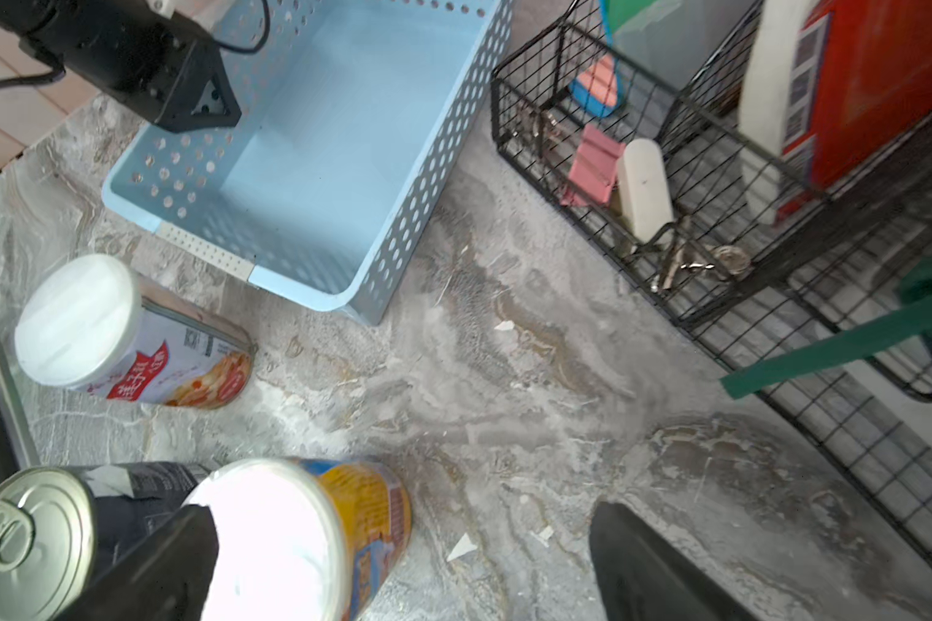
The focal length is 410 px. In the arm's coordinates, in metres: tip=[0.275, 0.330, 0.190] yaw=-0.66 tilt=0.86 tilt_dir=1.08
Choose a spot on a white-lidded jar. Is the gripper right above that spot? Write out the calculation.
White-lidded jar: pixel (108, 337)
Going straight down, the gripper lands at: (463, 489)
Gap right in the picture ~ -0.166 m
Gap up in the picture ~ 0.066 m
Picture right, in the arm's axes = (cos(yaw), sin(yaw)) = (cos(-0.66), sin(-0.66)) = (0.790, -0.613)
Picture up, in the arm's axes = (-sin(yaw), cos(yaw)) = (0.613, 0.790)
Move = gap right * picture right + gap up * picture up = -0.166 * (0.790, -0.613) + 0.066 * (0.613, 0.790) = (-0.091, 0.154) m
Goal = tip + move = (0.275, 0.330) + (-0.091, 0.154) = (0.184, 0.484) m
Distance to move = sqrt((-0.091)**2 + 0.154**2) = 0.179 m
Lined up (within 0.02 m)? 0.179 >= 0.02, so no
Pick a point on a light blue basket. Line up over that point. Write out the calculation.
Light blue basket: pixel (301, 196)
Going straight down, the gripper lands at: (463, 489)
Gap right in the picture ~ -0.130 m
Gap up in the picture ~ 0.214 m
Picture right, in the arm's axes = (cos(yaw), sin(yaw)) = (cos(-0.66), sin(-0.66)) = (0.790, -0.613)
Picture up, in the arm's axes = (-sin(yaw), cos(yaw)) = (0.613, 0.790)
Move = gap right * picture right + gap up * picture up = -0.130 * (0.790, -0.613) + 0.214 * (0.613, 0.790) = (0.028, 0.249) m
Goal = tip + move = (0.275, 0.330) + (0.028, 0.249) = (0.303, 0.579) m
Distance to move = sqrt(0.028**2 + 0.249**2) = 0.251 m
Lined up already (within 0.02 m)? 0.251 >= 0.02, so no
